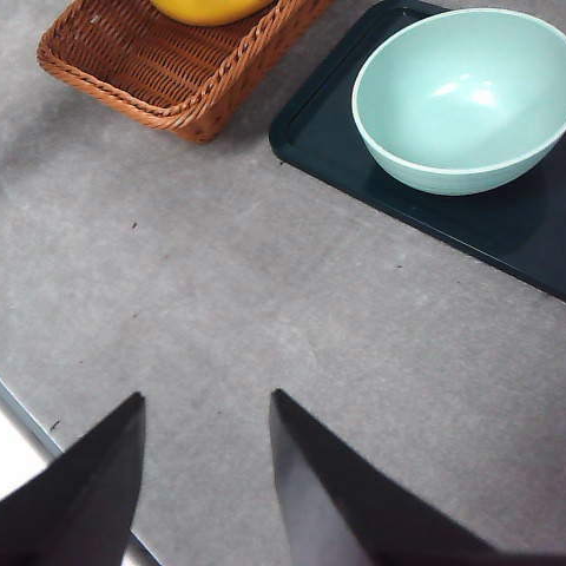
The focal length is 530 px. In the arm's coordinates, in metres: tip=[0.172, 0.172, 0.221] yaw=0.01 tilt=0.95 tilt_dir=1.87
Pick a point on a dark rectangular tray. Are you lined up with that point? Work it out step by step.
Dark rectangular tray: at (517, 226)
Where the gripper would land, going straight down: (339, 511)
Offset right in the image ~ 0.122 m
Offset up in the image ~ 0.150 m
Image right, in the arm's axes = (cos(yaw), sin(yaw)) = (cos(0.01), sin(0.01)) = (1.000, 0.010)
Image up, in the arm's axes = (-sin(yaw), cos(yaw)) = (-0.010, 1.000)
Move = offset right * image right + offset up * image up = 0.122 * (1.000, 0.010) + 0.150 * (-0.010, 1.000) = (0.120, 0.151) m
Target = tip + move = (0.172, 0.172) + (0.120, 0.151) = (0.292, 0.323) m
Length of the move = sqrt(0.120**2 + 0.151**2) = 0.193 m
Lined up (within 0.02 m)? 0.193 >= 0.02, so no
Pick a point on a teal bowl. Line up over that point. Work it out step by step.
Teal bowl: at (461, 100)
Where the gripper would land, going straight down: (339, 511)
Offset right in the image ~ 0.112 m
Offset up in the image ~ 0.245 m
Image right, in the arm's axes = (cos(yaw), sin(yaw)) = (cos(0.01), sin(0.01)) = (1.000, 0.010)
Image up, in the arm's axes = (-sin(yaw), cos(yaw)) = (-0.010, 1.000)
Move = offset right * image right + offset up * image up = 0.112 * (1.000, 0.010) + 0.245 * (-0.010, 1.000) = (0.110, 0.246) m
Target = tip + move = (0.172, 0.172) + (0.110, 0.246) = (0.282, 0.418) m
Length of the move = sqrt(0.110**2 + 0.246**2) = 0.269 m
Already lined up (within 0.02 m)? 0.269 >= 0.02, so no
